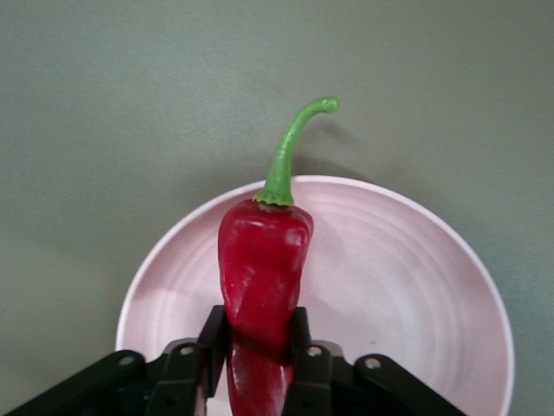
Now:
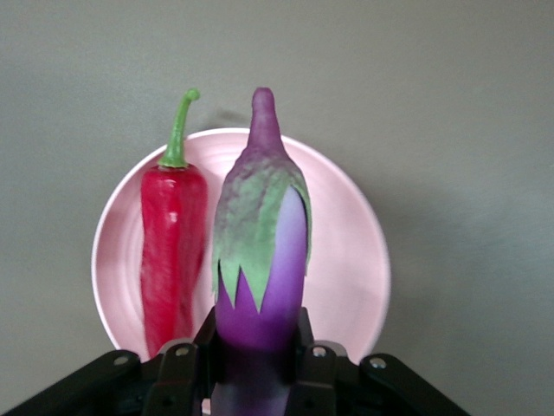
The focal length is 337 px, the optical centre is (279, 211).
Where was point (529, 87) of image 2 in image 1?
out of view
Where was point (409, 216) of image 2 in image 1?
[531, 340]
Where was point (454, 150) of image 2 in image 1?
out of view
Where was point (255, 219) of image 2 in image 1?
out of view
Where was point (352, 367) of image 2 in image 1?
on the gripper
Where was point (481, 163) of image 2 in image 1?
out of view
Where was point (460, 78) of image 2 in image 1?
out of view
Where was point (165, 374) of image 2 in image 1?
on the gripper
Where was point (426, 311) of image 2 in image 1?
out of view
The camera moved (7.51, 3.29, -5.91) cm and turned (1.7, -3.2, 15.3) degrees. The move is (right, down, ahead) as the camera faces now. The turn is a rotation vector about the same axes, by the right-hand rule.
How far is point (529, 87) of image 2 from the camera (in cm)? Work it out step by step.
Same point in image 1: out of view, so can't triangulate
Estimated depth ≈ 22.1 cm
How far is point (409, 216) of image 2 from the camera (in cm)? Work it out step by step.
Same point in image 1: (531, 340)
Lens distortion: small
With the camera's turn undone = (531, 340) rotated by (-1.7, 3.2, -15.3) degrees = (593, 280)
Disparity in x = 593 − 409 = 184 px
Pixels from centre = 593 − 279 = 314 px
Depth = (focal length × move right − pixels from centre × move ahead) ÷ disparity = (337 × 7.51 − 314 × (-5.91)) ÷ 184 = (2530.87 − (-1855.74)) ÷ 184 = 4386.61 ÷ 184 = 23.8 cm
